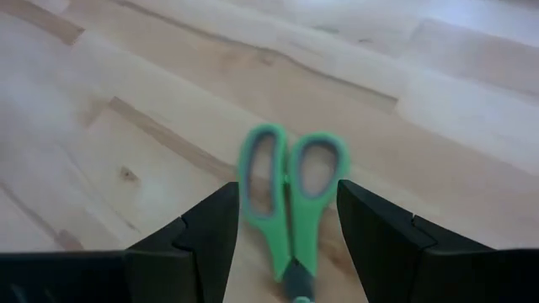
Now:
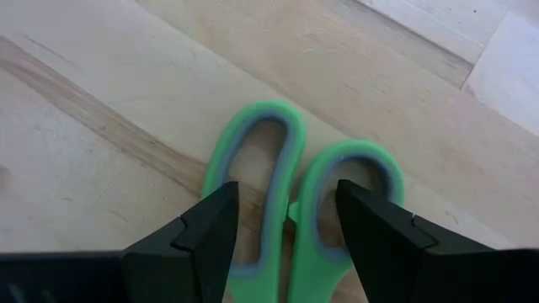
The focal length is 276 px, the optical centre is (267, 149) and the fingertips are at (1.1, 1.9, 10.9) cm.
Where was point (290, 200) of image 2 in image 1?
[284, 174]
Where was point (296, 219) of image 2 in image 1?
[288, 182]
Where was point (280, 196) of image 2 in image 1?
[278, 175]
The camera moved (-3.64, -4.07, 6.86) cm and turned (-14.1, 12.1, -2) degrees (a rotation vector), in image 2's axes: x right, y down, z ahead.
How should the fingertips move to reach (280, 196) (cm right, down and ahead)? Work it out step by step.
Match in image 1: (278, 175)
Lens distortion: small
Corrected for the turn = (278, 175) rotated by (14.1, -12.1, 2) degrees = (219, 106)
Disparity in y = 106 - 196 = -90 px
Pixels from centre = 106 - 149 = -43 px
Depth = (focal length * move down - pixels from centre * move ahead) / disparity = (276 * (-4.07) - (-43) * 6.86) / (-90) = (-1123.32 - (-294.98)) / (-90) = -828.34 / (-90) = 9.2 cm
Right of the camera = (x - centre x) * depth / focal length = (280 - 267) * 9.2 / 276 = 0.4 cm
Down from the camera = (y - centre y) * depth / focal length = (196 - 149) * 9.2 / 276 = 1.6 cm
Offset = (right, down, depth) - fingertips = (0.4, 1.6, 9.2) - (1.1, 1.9, 10.9) = (-0.7, -0.3, -1.7) cm
If I closed now, would that point be between the fingertips? yes
